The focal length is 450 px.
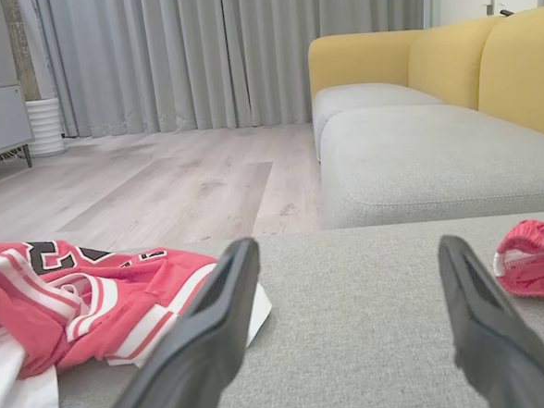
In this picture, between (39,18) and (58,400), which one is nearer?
(58,400)

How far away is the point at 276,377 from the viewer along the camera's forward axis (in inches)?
11.07

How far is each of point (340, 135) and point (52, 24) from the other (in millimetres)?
3348

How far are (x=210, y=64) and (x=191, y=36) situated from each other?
249mm

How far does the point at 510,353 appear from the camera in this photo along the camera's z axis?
0.211ft

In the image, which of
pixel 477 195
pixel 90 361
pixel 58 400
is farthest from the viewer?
pixel 477 195

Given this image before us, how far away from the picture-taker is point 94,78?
3.86 meters

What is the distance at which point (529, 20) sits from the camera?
126.8 centimetres

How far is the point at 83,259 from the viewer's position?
46.2 cm

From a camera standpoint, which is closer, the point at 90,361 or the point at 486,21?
the point at 90,361

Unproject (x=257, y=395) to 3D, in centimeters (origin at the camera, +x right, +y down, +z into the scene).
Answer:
(-0.8, 11.4, 26.9)

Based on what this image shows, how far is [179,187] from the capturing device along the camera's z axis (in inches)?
87.47

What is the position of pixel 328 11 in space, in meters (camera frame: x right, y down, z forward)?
(0.456, -1.534, 3.590)

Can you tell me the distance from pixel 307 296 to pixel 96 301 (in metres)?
0.16

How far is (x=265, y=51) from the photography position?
3711 millimetres

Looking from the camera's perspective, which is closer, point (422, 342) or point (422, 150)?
point (422, 342)

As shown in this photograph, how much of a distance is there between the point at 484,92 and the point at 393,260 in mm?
1428

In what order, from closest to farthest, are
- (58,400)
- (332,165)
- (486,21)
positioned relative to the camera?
(58,400) → (332,165) → (486,21)

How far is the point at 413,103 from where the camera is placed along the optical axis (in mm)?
1770

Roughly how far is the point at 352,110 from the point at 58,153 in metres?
2.41

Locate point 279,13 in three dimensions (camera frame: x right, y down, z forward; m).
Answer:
(0.070, -1.505, 3.621)

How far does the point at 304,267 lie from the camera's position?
0.42 m

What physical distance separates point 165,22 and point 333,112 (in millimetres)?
2396
